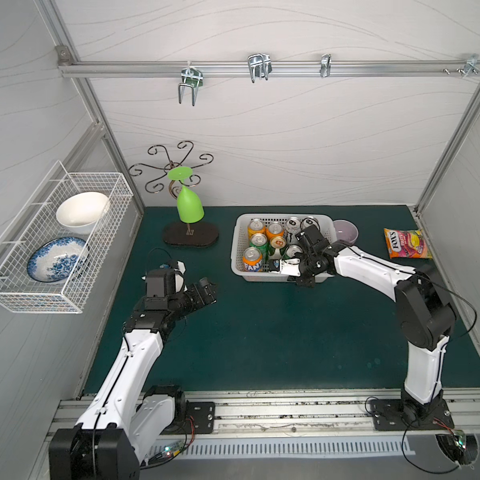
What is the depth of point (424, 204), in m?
1.248
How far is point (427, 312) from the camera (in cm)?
51.7
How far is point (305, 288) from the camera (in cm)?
84.7
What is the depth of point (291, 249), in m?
0.964
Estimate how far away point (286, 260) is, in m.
0.837
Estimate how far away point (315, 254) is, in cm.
75.8
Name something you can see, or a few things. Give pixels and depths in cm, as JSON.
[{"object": "black metal cup stand", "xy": [193, 234], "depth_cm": 113.8}, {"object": "green plastic wine glass", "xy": [190, 210], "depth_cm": 95.5}]
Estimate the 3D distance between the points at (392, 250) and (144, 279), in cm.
86.1
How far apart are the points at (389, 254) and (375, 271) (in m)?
0.543
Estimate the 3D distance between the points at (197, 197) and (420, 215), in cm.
95.8
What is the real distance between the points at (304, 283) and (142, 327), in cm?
44.6
